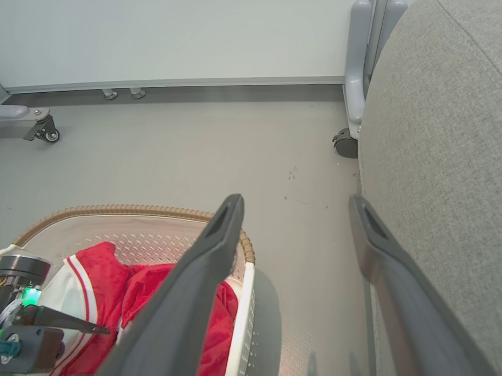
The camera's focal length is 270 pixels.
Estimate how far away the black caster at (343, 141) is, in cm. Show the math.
True size ≈ 6.1 cm
Endpoints: (339, 132), (353, 158)
Size in pixels = √((353 − 339)² + (158 − 132)²) = 30 px
Depth = focal length × true size / size in pixels = 270 × 6.1 / 30 = 54.9 cm
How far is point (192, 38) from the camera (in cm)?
57.6
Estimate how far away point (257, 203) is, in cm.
49.8
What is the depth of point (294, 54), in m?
0.588
